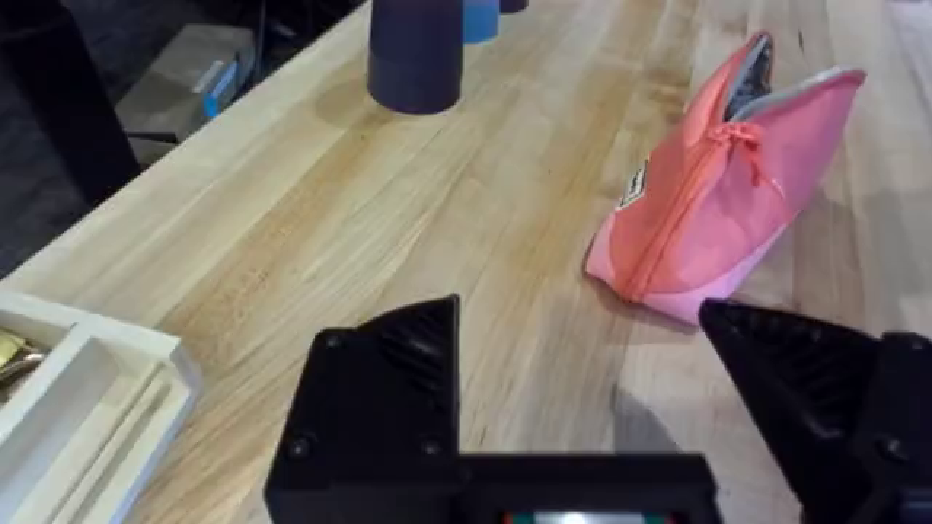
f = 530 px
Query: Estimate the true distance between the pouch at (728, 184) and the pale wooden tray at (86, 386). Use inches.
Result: 12.1 in.
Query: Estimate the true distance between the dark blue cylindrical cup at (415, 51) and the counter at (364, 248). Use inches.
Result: 6.1 in.
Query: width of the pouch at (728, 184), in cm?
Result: 9.1 cm.
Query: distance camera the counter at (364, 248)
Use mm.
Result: 318 mm.
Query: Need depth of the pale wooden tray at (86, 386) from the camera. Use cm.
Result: 22.1 cm.
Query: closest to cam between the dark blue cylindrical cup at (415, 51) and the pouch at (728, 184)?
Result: The pouch.
